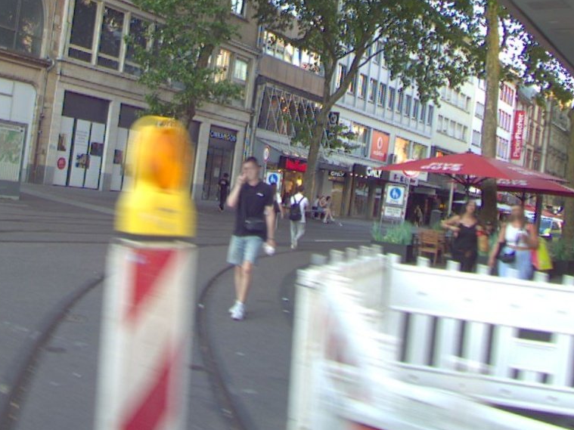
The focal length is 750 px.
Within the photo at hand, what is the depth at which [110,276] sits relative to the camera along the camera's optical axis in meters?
11.1

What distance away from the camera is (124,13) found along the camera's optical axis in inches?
1335

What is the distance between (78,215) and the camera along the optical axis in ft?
77.1

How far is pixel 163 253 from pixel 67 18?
1905 centimetres

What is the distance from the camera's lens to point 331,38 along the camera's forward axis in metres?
40.0

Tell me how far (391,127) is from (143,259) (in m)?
51.9

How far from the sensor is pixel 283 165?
48739 mm

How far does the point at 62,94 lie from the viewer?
3135 cm

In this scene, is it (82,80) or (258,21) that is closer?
(82,80)

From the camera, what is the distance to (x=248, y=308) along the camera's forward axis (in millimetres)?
8783

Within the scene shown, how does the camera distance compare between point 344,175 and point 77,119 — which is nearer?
point 77,119

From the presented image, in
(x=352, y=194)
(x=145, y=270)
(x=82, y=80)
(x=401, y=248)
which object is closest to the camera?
(x=145, y=270)

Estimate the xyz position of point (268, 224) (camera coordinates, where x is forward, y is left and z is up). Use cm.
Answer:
(882, 25, -10)

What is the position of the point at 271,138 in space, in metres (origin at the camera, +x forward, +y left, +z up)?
(46.98, 1.06, 4.58)

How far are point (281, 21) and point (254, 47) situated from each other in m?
6.63

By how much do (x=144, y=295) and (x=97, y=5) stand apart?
25.8 metres

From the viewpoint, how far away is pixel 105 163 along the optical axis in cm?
3437

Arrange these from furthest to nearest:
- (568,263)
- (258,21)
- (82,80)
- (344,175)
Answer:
1. (344,175)
2. (258,21)
3. (82,80)
4. (568,263)

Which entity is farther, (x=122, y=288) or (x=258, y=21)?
(x=258, y=21)

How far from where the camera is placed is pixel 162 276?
11.9m

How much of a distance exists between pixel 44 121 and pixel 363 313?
1105 inches

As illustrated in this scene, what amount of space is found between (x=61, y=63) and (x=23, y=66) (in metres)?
1.98

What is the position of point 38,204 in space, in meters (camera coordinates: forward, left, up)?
(24.91, 8.61, 0.32)
